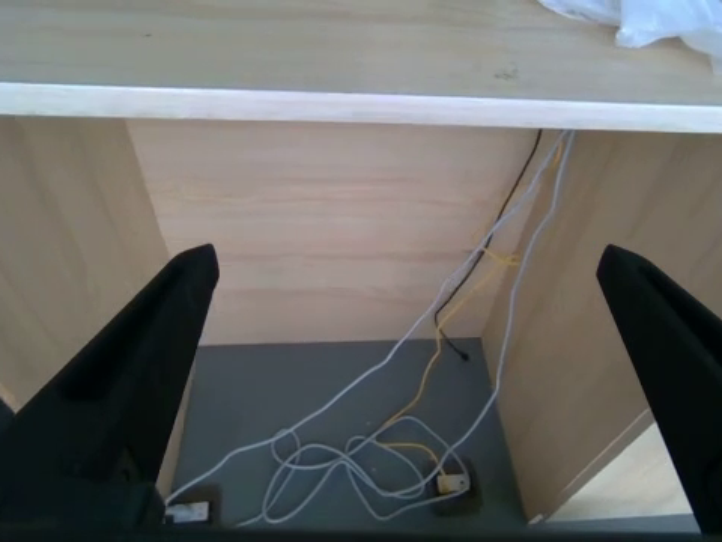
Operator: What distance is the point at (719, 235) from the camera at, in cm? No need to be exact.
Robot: ~57 centimeters
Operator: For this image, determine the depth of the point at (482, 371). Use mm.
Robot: ~1290 millimeters
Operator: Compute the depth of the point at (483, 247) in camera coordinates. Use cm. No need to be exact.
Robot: ~111 centimeters
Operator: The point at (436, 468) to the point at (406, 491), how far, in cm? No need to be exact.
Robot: ~8 centimeters
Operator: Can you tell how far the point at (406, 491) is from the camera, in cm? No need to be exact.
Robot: ~110 centimeters
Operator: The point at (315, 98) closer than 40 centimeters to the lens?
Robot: yep
